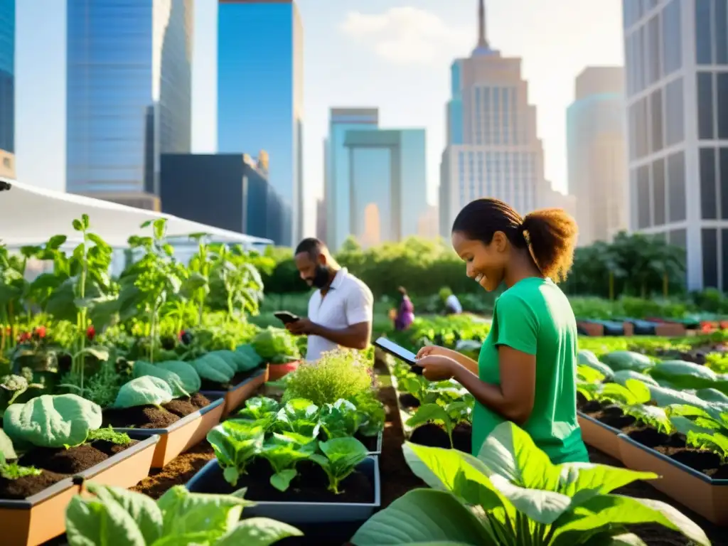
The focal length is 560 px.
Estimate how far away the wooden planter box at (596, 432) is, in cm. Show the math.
Opposite edges: (578, 410), (621, 459)
Physical size ≈ 36.6 cm
Apparent size = √((621 - 578)² + (459 - 410)²) = 65 px
Depth = focal length · physical size / apparent size = 560 · 36.6 / 65 = 315.3 cm
